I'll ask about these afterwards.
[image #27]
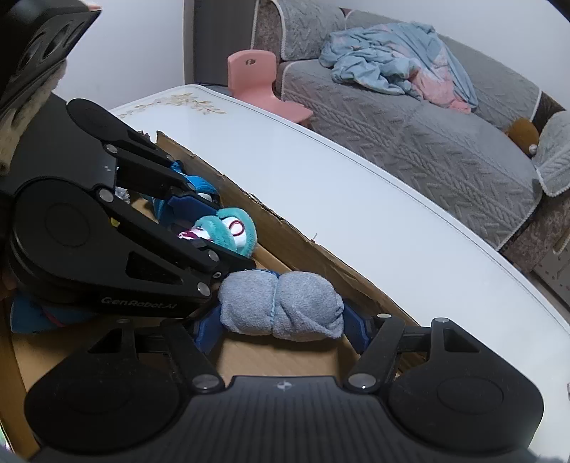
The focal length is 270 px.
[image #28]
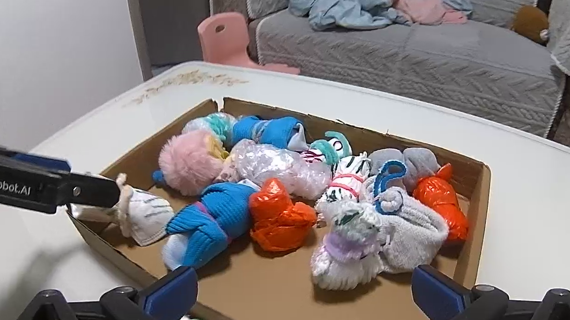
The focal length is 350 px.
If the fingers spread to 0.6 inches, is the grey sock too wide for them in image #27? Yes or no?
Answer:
yes
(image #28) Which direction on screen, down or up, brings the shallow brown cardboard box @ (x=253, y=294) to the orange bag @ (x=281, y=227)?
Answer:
up
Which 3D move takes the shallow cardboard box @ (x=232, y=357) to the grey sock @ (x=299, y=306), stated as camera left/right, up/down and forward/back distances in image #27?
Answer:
right by 1.5 inches, up by 1.6 inches, back by 1.1 inches
